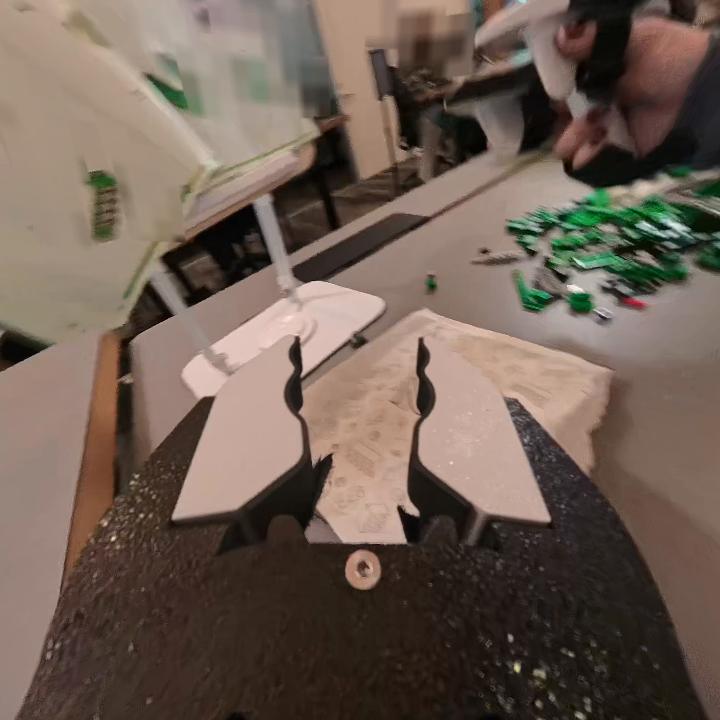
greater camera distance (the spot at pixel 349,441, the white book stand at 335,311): the white book stand at 335,311
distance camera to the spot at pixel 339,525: 18 cm
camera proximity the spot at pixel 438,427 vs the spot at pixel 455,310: the spot at pixel 438,427
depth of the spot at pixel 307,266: 52 cm
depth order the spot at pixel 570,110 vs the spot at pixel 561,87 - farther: the spot at pixel 570,110
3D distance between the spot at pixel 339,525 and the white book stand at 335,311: 26 cm
